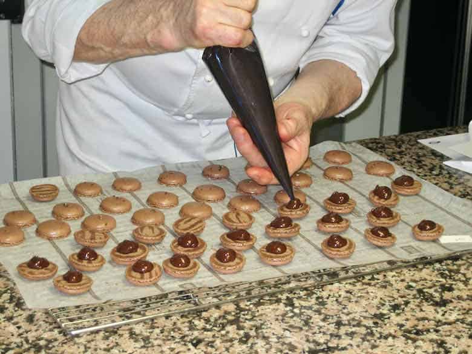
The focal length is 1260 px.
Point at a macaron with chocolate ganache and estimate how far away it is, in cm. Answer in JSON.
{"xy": [37, 268], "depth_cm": 162.1}
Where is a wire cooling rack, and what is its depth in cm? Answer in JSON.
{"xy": [212, 295], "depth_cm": 157.0}
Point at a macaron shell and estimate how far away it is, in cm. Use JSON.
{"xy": [19, 218], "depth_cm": 176.8}
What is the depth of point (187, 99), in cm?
196.1
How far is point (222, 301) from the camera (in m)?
1.548
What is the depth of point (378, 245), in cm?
173.5
